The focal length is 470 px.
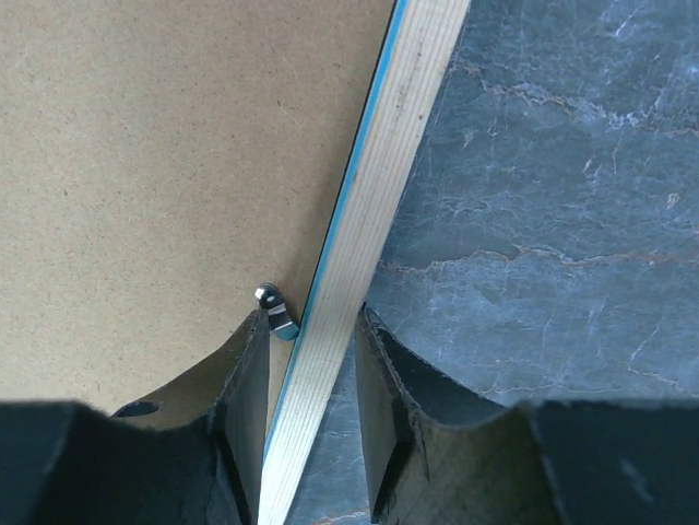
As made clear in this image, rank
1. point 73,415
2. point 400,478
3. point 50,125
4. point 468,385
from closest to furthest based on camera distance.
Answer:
point 73,415, point 400,478, point 50,125, point 468,385

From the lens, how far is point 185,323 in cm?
15.1

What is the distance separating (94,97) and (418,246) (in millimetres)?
104

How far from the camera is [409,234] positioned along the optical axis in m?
0.154

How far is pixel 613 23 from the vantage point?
0.436ft

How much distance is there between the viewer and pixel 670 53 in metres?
0.138

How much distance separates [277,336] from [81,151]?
0.263 ft

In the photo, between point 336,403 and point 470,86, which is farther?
point 336,403

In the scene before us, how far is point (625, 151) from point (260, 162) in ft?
0.364

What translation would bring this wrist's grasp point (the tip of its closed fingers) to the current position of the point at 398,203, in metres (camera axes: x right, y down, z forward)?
(0.026, -0.036, 0.000)

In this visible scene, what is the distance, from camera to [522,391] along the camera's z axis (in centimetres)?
18.8

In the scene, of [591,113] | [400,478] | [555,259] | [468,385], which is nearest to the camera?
[400,478]

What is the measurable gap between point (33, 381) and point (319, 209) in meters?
0.116

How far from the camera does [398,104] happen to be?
5.06 inches

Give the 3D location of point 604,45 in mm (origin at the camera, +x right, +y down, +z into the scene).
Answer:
(71, -60, 135)

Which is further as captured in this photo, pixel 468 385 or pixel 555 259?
pixel 468 385

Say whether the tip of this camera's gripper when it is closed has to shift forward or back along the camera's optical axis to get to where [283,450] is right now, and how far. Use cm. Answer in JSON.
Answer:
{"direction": "forward", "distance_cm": 3.3}

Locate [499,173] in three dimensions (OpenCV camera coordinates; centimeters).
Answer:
(4.6, -2.7, 14.8)

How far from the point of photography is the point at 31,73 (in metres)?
0.114

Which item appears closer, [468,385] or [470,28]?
[470,28]

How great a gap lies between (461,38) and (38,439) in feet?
0.440

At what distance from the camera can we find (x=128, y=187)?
0.130 m

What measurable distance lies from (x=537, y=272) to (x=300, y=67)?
104 mm

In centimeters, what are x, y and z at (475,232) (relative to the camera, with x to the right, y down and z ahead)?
(4.1, -1.0, 15.6)

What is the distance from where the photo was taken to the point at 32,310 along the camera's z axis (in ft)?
0.469

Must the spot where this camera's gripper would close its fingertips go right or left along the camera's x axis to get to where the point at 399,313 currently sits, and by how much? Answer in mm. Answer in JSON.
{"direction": "right", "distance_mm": 29}

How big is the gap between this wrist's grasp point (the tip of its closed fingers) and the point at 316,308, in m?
0.004
